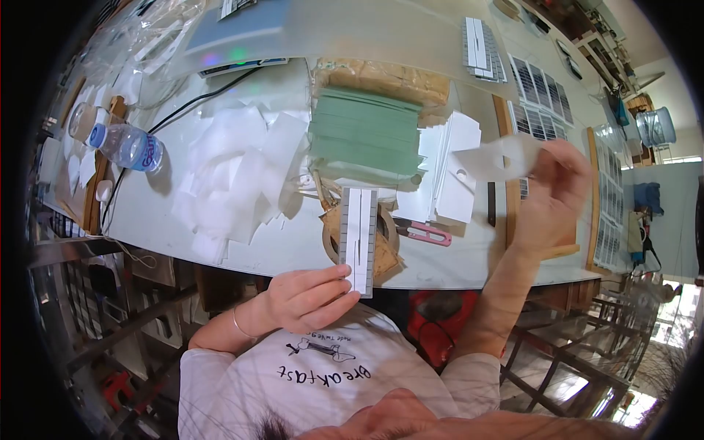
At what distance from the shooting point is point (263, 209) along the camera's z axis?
0.934 ft

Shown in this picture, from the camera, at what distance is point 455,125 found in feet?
0.93

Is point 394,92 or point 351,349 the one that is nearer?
point 394,92

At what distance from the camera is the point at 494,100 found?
35.4 centimetres

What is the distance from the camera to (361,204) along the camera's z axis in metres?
0.26

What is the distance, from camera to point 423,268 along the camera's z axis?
1.096 ft

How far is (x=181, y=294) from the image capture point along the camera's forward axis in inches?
23.10

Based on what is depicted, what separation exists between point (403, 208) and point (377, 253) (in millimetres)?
87

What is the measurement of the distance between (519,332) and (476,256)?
85.9 cm

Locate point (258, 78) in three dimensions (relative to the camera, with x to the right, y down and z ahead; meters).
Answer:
(-0.180, -0.237, 0.272)

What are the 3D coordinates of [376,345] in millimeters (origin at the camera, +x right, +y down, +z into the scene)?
(9, 178, 302)

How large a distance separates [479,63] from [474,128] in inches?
4.03

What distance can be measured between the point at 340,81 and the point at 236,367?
41.5cm

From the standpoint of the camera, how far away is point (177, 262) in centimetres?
58.3

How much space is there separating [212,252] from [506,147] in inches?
15.59

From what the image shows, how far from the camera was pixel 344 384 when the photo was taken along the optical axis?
227 mm

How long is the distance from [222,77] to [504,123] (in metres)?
0.52

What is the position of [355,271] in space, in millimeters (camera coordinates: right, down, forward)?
(-17, 55, 263)

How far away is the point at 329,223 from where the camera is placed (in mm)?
259
